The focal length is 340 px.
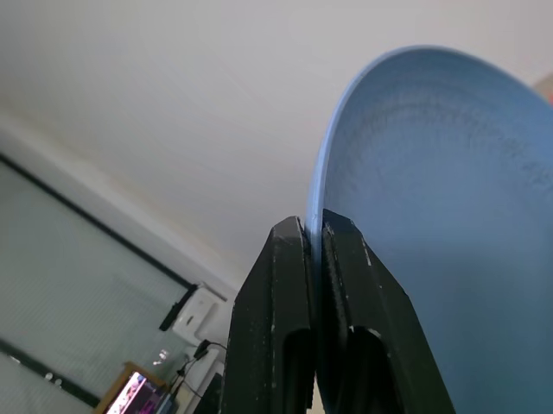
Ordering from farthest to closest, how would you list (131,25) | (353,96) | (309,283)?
1. (131,25)
2. (353,96)
3. (309,283)

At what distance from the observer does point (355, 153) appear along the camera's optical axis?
12.7 cm

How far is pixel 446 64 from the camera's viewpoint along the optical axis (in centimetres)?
14.3

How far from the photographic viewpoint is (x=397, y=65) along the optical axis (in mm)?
131

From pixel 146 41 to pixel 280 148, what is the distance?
414 millimetres

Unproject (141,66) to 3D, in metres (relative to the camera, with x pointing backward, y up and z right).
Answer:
(-0.869, 0.360, -0.335)

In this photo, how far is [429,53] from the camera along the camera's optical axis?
136 mm

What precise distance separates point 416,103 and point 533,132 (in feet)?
0.222

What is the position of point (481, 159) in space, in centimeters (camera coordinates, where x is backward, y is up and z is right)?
(-17.0, 2.4, 10.6)

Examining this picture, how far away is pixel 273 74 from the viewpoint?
76.7cm

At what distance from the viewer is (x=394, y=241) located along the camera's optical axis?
0.435 ft

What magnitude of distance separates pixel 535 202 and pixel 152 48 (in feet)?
2.835

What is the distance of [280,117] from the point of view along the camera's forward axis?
0.819 metres

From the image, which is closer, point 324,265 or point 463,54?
point 324,265

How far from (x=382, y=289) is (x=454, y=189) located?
0.119m

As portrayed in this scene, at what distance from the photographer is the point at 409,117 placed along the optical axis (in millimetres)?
145

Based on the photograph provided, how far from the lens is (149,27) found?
790mm

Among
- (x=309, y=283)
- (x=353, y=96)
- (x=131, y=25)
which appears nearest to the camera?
(x=309, y=283)

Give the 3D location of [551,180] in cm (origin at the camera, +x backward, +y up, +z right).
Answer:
(-17.4, 1.3, 14.5)

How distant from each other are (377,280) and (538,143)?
15.4cm

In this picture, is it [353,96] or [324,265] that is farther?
[353,96]

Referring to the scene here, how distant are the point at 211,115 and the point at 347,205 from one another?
2.716 feet

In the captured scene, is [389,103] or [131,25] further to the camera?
[131,25]
